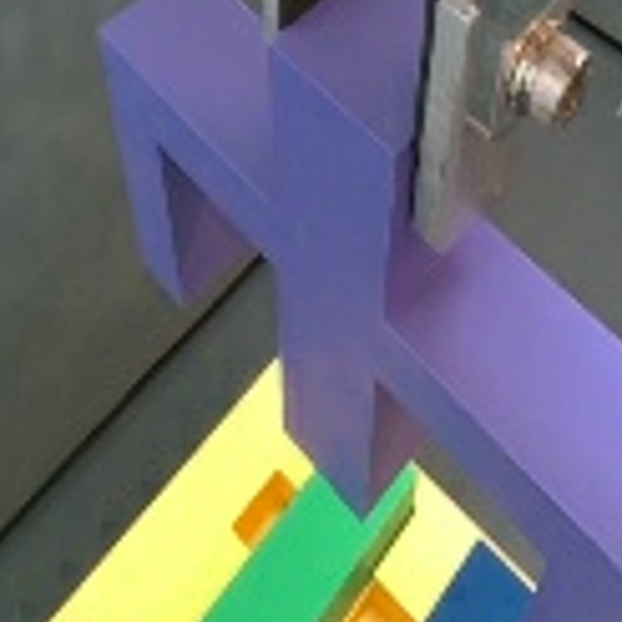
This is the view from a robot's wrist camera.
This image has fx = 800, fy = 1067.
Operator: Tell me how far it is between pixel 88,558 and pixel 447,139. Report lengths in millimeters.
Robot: It's about 365 mm.
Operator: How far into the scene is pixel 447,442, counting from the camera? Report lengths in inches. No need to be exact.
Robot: Estimated at 7 in.
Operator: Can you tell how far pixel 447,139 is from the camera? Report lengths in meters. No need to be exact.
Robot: The depth is 0.13 m.
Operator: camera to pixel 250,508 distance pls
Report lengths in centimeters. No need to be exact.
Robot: That's 40 cm.
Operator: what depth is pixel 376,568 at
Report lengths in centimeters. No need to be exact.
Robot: Its depth is about 38 cm.
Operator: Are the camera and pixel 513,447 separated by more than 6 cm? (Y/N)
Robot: Y
